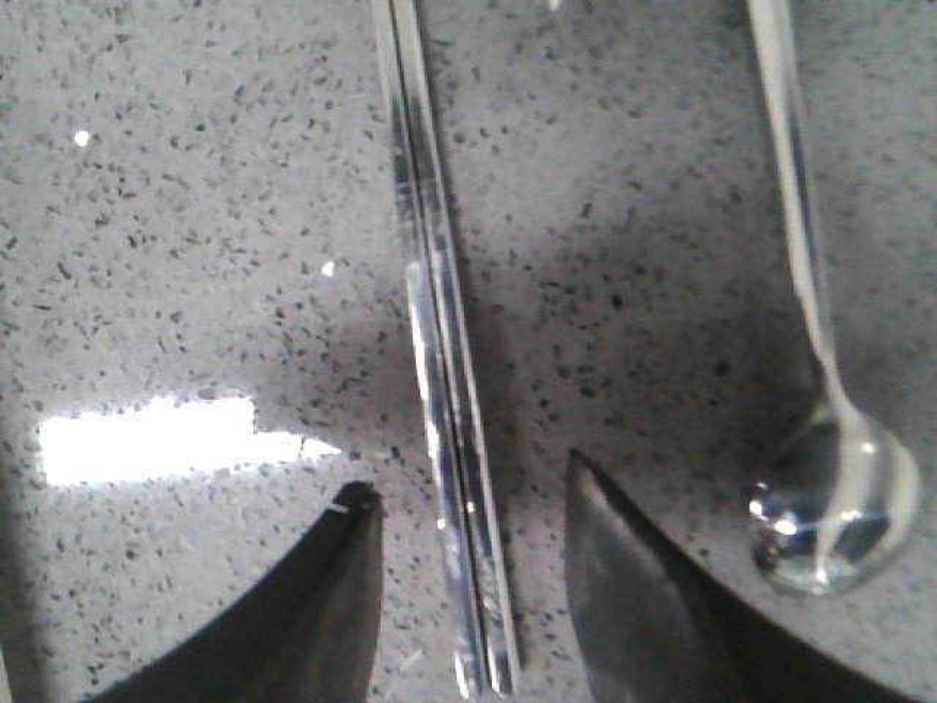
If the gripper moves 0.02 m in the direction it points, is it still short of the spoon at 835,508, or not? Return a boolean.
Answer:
true
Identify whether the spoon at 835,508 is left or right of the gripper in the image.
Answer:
For the spoon at 835,508, it's right.
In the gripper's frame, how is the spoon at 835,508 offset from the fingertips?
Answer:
Shift 0.079 m to the right, 0.022 m down and 0.040 m forward.
